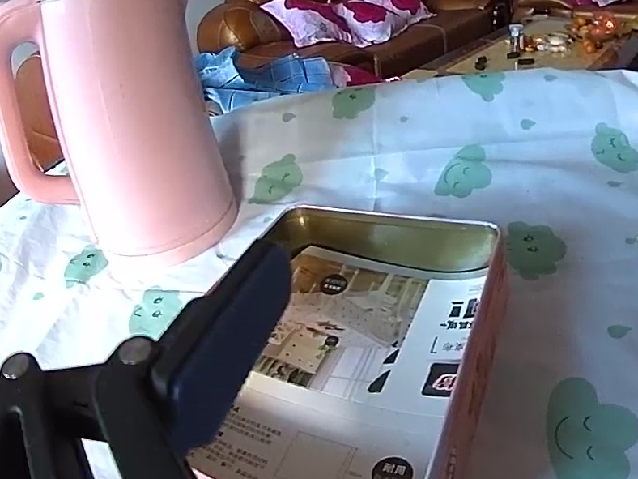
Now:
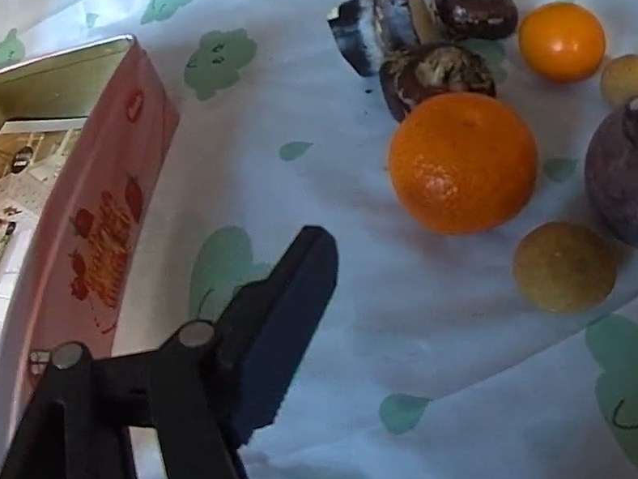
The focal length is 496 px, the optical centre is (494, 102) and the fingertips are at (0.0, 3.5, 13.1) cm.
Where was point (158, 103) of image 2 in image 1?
[506, 279]
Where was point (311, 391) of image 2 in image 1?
out of view
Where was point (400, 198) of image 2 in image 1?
out of view
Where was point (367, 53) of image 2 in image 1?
out of view
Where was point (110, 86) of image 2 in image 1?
[492, 266]
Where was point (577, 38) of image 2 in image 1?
out of view
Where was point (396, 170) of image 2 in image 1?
out of view
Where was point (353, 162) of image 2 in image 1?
out of view
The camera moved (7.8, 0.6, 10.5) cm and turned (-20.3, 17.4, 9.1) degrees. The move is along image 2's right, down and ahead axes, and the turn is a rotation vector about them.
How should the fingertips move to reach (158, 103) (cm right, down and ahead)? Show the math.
Match in image 1: (506, 279)
Lens distortion: too large to triangulate
Depth by eye: about 18.5 cm
Right of the camera: about -15.1 cm
Down from the camera: about 0.0 cm
From the fingertips = (right, down, depth) - fingertips = (-15.1, 0.0, 18.5) - (0.0, 3.5, 13.1) = (-15.1, -3.5, 5.4) cm
Would closing now pinch that exact spot? no
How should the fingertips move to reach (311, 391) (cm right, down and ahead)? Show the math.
Match in image 1: out of view, so can't triangulate
Depth by eye: about 11.4 cm
Right of the camera: about -5.1 cm
Down from the camera: about 8.0 cm
From the fingertips = (right, down, depth) - fingertips = (-5.1, 8.0, 11.4) - (0.0, 3.5, 13.1) = (-5.1, 4.5, -1.7) cm
Would closing now pinch that exact spot? no
